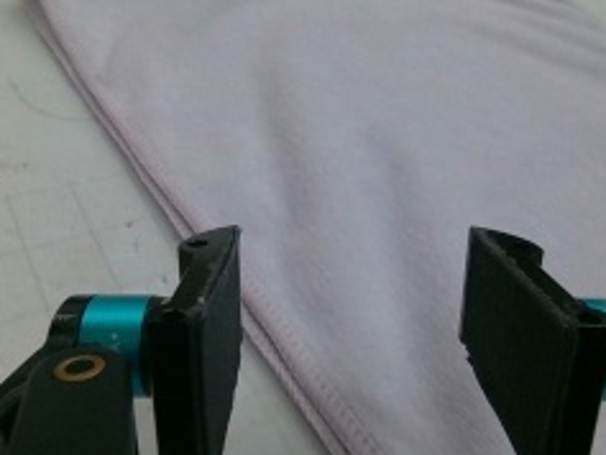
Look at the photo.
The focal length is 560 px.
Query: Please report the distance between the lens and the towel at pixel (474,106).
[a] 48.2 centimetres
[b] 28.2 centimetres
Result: b
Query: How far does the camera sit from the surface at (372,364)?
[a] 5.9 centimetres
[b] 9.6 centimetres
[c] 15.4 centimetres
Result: c
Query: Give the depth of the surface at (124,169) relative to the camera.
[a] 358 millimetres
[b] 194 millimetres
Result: b
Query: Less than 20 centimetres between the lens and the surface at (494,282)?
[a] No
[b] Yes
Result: b
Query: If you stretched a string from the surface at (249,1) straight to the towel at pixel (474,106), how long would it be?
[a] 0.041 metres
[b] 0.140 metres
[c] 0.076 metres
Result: b
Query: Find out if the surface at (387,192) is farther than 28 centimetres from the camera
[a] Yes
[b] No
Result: b
